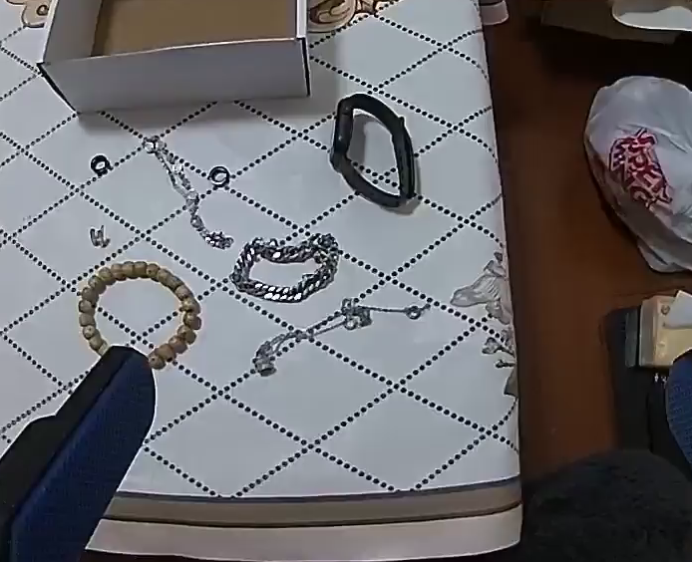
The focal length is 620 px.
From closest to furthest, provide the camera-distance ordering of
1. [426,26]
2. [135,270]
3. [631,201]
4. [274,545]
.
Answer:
[274,545], [135,270], [426,26], [631,201]

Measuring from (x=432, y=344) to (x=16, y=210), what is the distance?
0.31 m

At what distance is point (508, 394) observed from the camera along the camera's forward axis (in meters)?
0.37

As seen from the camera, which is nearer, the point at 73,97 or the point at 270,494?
the point at 270,494

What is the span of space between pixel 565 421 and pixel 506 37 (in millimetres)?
614

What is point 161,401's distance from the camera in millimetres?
373

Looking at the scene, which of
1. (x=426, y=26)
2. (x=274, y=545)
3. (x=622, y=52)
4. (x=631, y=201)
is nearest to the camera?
(x=274, y=545)

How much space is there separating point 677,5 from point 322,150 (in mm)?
637

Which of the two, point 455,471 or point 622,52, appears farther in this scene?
point 622,52

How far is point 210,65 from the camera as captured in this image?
371mm

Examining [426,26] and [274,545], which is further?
[426,26]

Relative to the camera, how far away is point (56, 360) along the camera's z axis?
0.38 metres

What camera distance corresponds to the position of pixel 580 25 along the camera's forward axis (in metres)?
0.81

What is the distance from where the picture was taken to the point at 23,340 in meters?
0.38

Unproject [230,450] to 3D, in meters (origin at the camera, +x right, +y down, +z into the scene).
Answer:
(-0.071, 0.106, 0.366)

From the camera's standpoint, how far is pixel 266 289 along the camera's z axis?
1.267 ft

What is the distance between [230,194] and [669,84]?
713 millimetres

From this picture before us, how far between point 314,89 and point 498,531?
1.057 feet

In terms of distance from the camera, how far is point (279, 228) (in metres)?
0.40

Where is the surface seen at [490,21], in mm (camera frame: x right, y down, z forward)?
(170, -307, 672)

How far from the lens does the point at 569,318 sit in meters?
0.82

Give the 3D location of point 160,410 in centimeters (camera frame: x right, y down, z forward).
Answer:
(-11.7, 8.4, 37.2)

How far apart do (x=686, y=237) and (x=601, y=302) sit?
15.6 centimetres
